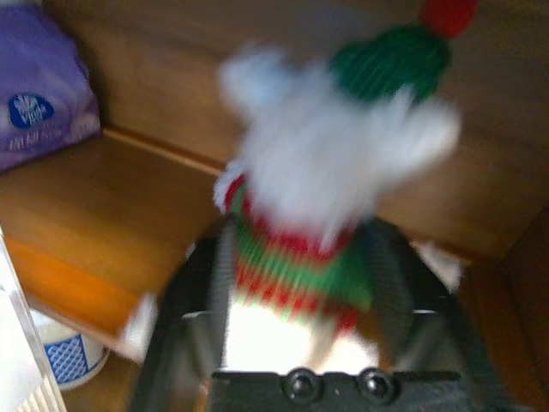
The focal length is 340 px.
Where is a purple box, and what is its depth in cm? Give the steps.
Pixel: (39, 104)
Edges: (49, 19), (49, 152)
Size in the image = 152 - 19 = 133 px
Real size ≈ 10.4 cm
Depth = focal length · real size / size in the image = 340 · 10.4 / 133 = 26.6 cm
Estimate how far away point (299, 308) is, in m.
0.111
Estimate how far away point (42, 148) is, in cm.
25.7
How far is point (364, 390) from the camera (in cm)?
6.2
